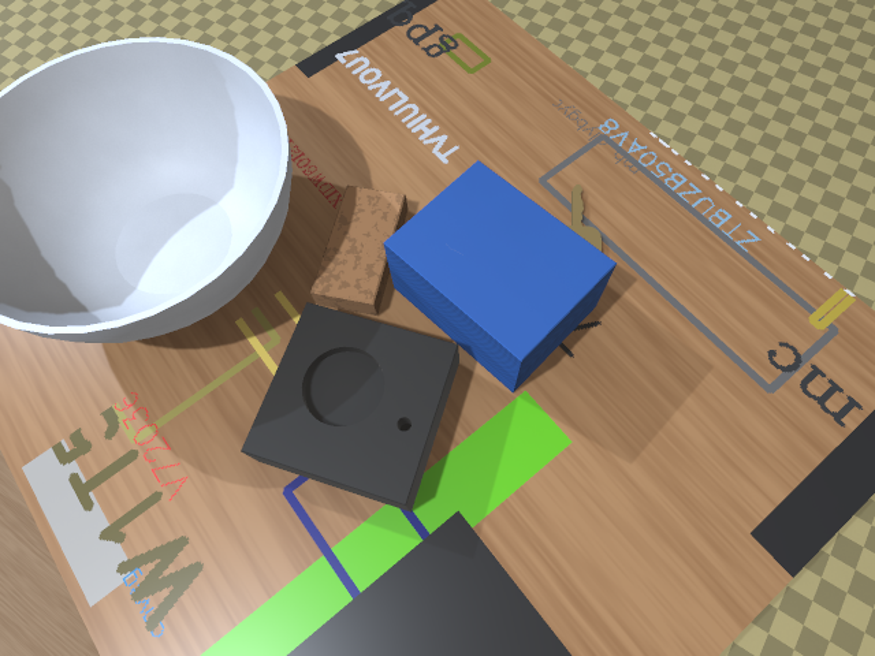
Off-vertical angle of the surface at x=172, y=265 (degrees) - 90°
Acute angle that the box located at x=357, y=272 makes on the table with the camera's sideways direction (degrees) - 77°
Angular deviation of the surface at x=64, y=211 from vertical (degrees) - 41°
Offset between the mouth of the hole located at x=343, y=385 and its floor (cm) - 0.6 cm
